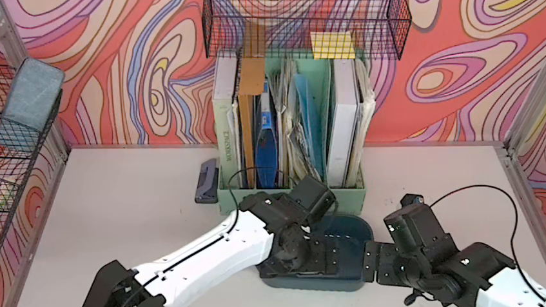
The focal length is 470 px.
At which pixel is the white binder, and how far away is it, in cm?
(344, 101), 93.8 cm
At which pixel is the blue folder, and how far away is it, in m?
(267, 146), 0.978 m
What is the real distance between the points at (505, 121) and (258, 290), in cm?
78.4
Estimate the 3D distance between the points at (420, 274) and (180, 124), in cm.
77.0
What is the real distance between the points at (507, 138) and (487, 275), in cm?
83.0
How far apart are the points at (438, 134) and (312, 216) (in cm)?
70.1
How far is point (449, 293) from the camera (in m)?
0.571
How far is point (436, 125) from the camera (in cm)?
123.1
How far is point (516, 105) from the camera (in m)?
1.180
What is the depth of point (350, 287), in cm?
97.1
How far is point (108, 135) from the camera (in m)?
1.233
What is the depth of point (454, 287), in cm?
57.1
